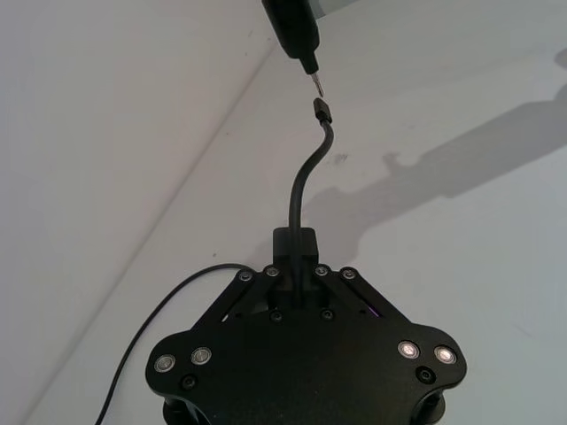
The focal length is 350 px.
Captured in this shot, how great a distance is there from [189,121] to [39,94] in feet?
0.830

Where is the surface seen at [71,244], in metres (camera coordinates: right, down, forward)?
(-0.285, 0.041, 0.467)

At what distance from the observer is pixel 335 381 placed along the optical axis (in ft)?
0.326

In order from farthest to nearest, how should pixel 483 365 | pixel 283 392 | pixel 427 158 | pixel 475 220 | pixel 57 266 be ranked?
pixel 57 266 → pixel 427 158 → pixel 475 220 → pixel 483 365 → pixel 283 392

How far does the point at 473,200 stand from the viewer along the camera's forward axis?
11.90 inches

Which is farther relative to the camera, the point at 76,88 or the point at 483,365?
the point at 76,88

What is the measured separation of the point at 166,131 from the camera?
623mm

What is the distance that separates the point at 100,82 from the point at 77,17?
8.9 centimetres

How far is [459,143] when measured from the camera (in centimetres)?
35.2

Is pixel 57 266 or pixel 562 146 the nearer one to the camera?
pixel 562 146

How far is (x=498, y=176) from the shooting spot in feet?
0.997

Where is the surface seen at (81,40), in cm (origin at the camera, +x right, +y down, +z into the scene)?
(-29.5, -25.4, 50.4)

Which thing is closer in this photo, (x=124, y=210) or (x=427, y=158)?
(x=427, y=158)

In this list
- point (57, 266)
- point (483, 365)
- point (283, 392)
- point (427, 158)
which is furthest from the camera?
point (57, 266)

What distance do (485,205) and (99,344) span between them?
0.463m

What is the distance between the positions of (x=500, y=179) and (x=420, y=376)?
261 mm

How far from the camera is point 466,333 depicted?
23.7 centimetres

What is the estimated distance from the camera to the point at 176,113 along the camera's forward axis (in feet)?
2.102

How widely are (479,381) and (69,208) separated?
1.631ft

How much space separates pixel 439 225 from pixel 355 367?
0.234 m

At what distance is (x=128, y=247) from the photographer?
0.538m

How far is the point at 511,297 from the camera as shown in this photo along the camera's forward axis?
0.238 meters

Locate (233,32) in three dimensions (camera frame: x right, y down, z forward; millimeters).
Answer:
(-110, -408, 776)
